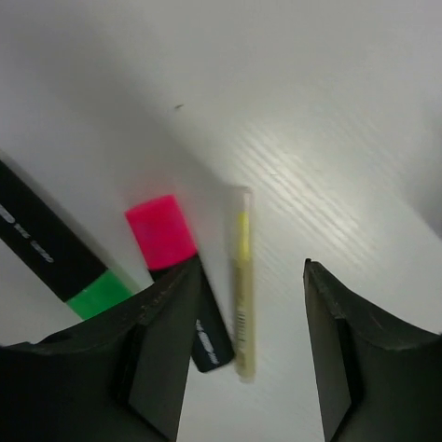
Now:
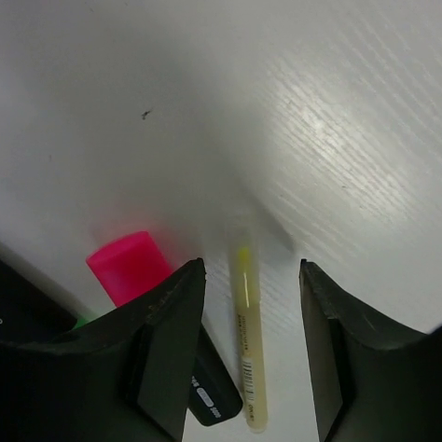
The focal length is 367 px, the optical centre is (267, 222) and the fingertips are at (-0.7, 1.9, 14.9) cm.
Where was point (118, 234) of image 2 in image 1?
[149, 196]
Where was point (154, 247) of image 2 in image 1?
[178, 207]
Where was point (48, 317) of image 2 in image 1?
[87, 260]
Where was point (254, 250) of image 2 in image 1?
[252, 216]
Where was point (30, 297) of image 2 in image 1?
[74, 243]
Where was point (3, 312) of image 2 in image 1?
[53, 252]
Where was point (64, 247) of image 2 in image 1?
[104, 204]
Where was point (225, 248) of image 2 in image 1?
[230, 211]
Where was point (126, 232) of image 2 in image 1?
[156, 195]
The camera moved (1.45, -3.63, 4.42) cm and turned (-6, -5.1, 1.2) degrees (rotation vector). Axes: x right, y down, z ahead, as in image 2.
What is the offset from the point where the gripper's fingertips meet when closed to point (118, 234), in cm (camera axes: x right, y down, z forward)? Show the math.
In image 1: (149, 196)
Lens distortion: small
Without the rotation = (149, 196) rotated by (6, 5.1, -1.2) degrees = (182, 160)
Parallax in y = 160 − 234 = -74 px
Pixels from centre = 160 − 222 = -62 px
Depth = (focal length × move down − pixels from centre × move ahead) / parallax = (367 × (-3.63) − (-62) × 4.42) / (-74) = (-1332.21 − (-274.04)) / (-74) = -1058.17 / (-74) = 14.3 cm
Right of the camera = (x − centre x) × depth / focal length = (118 − 267) × 14.3 / 367 = -5.8 cm
Down from the camera = (y − centre y) × depth / focal length = (234 − 222) × 14.3 / 367 = 0.5 cm
From the fingertips = (right, down, depth) − fingertips = (-5.8, 0.5, 14.3) − (-0.7, 1.9, 14.9) = (-5.1, -1.4, -0.6) cm
Between the fingers? no
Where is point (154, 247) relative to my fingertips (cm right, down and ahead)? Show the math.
In image 1: (178, 207)
Lens distortion: small
Without the rotation = (178, 207) rotated by (6, 5.1, -1.2) degrees = (211, 170)
Parallax in y = 170 − 247 = -77 px
Pixels from centre = 170 − 222 = -52 px
Depth = (focal length × move down − pixels from centre × move ahead) / parallax = (367 × (-3.63) − (-52) × 4.42) / (-77) = (-1332.21 − (-229.84)) / (-77) = -1102.37 / (-77) = 14.3 cm
Right of the camera = (x − centre x) × depth / focal length = (154 − 267) × 14.3 / 367 = -4.4 cm
Down from the camera = (y − centre y) × depth / focal length = (247 − 222) × 14.3 / 367 = 1.0 cm
From the fingertips = (right, down, depth) − fingertips = (-4.4, 1.0, 14.3) − (-0.7, 1.9, 14.9) = (-3.7, -0.9, -0.6) cm
Between the fingers? maybe
